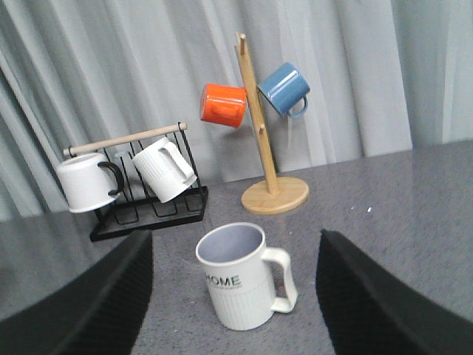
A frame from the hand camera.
Find the true width of the cup @ (248, 302).
Answer:
Approx. 3.9 inches.
